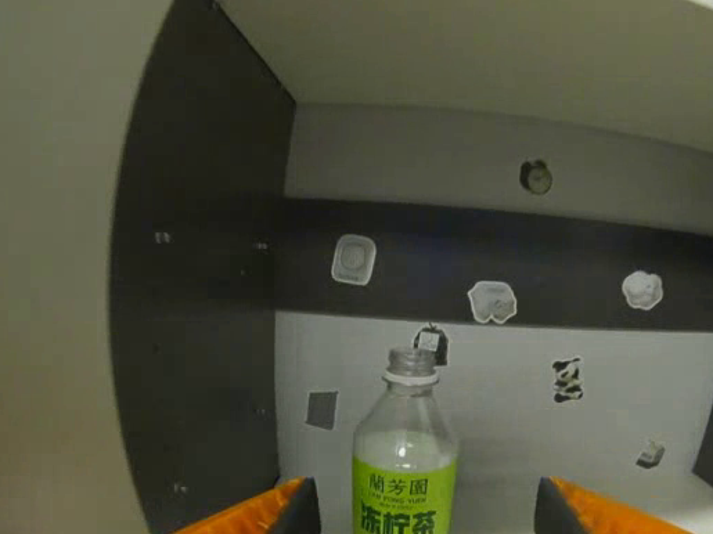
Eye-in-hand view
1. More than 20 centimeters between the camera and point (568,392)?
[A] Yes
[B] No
A
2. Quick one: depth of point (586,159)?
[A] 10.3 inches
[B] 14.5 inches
B
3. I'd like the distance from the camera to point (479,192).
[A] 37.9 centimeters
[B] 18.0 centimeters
A
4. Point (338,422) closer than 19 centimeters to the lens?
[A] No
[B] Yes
A
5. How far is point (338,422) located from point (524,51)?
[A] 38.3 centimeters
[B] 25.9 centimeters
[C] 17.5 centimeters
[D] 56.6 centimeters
A
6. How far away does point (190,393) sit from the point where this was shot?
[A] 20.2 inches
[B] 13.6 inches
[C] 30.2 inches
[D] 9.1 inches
D
